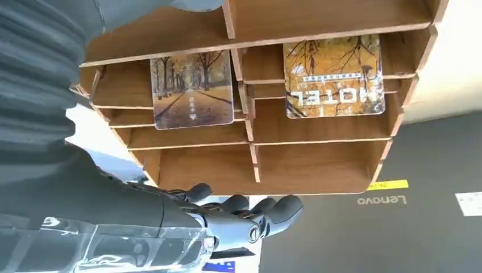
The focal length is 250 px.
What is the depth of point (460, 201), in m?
0.312
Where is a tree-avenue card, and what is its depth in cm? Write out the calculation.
Location: (191, 87)
Edges: (152, 92), (231, 86)
Span in pixels = sqrt((231 - 152)^2 + (92 - 86)^2) = 79 px
True span ≈ 5.8 cm
Distance from the camera = focal length * true span / span in pixels = 250 * 5.8 / 79 = 18.4 cm
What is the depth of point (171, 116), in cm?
17.4
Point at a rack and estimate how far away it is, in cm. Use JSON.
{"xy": [318, 165], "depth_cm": 23.5}
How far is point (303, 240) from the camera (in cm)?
36.5
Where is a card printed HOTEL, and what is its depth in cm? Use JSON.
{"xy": [335, 77], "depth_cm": 14.6}
